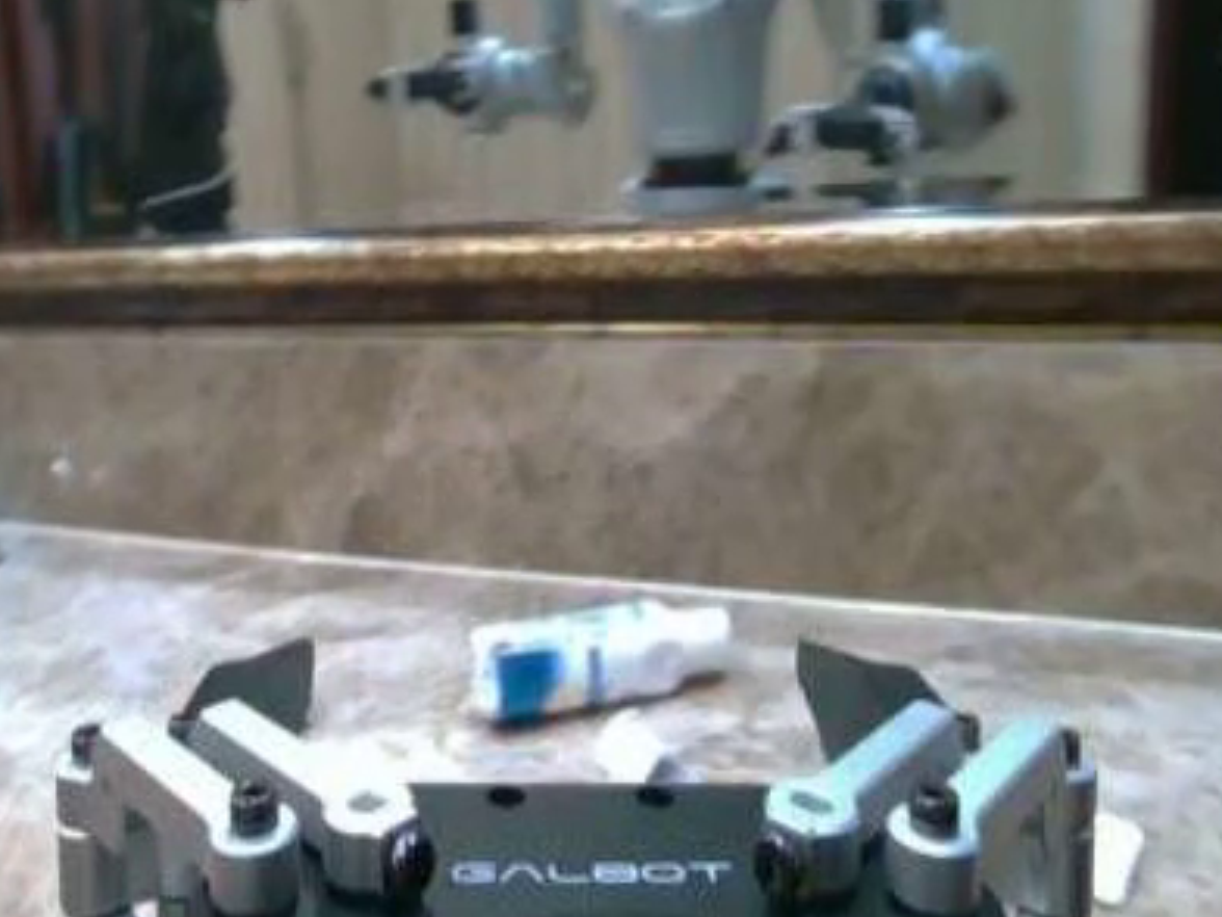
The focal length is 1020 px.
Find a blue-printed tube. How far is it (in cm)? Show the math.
Position in the image: (587, 656)
Edge pixels: (471, 680), (729, 636)
Span in the image = √((729 - 471)² + (680 - 636)²) = 262 px
Actual span ≈ 14.2 cm
Depth = focal length · actual span / span in the image = 1020 · 14.2 / 262 = 55.3 cm
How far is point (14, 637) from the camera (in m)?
0.68
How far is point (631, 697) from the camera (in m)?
0.55
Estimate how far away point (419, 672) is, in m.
0.60
